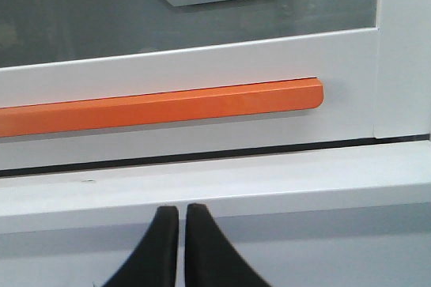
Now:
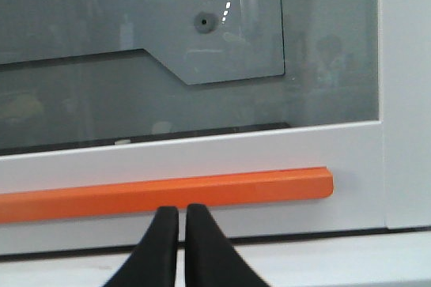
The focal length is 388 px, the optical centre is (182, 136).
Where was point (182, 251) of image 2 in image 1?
[168, 164]
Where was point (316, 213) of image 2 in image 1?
[304, 126]
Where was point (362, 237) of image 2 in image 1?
[349, 148]
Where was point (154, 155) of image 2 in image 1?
[138, 69]
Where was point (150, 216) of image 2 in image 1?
[136, 133]
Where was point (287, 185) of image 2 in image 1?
[275, 95]
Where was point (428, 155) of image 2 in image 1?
[419, 61]
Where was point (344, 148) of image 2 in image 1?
[334, 56]
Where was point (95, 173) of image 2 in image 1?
[77, 90]
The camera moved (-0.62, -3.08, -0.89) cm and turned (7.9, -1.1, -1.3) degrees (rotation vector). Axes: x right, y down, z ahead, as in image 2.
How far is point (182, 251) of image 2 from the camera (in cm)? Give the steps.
Match in image 1: (168, 164)
Lens distortion: small
Corrected for the turn = (168, 164) rotated by (-7.9, 1.1, 1.3) degrees = (174, 218)
Parallax in y = 218 − 251 = -33 px
Pixels from centre = 218 − 136 = 82 px
Depth = (focal length × move down − pixels from centre × move ahead) / parallax = (388 × (-3.08) − 82 × (-0.89)) / (-33) = (-1195.04 − (-72.98)) / (-33) = -1122.06 / (-33) = 34.0 cm
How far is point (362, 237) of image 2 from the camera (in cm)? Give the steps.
Match in image 1: (349, 148)
Lens distortion: small
Corrected for the turn = (349, 148) rotated by (-7.9, 1.1, 1.3) degrees = (360, 206)
Parallax in y = 206 − 237 = -31 px
Pixels from centre = 206 − 136 = 70 px
Depth = (focal length × move down − pixels from centre × move ahead) / parallax = (388 × (-3.08) − 70 × (-0.89)) / (-31) = (-1195.04 − (-62.3)) / (-31) = -1132.74 / (-31) = 36.5 cm
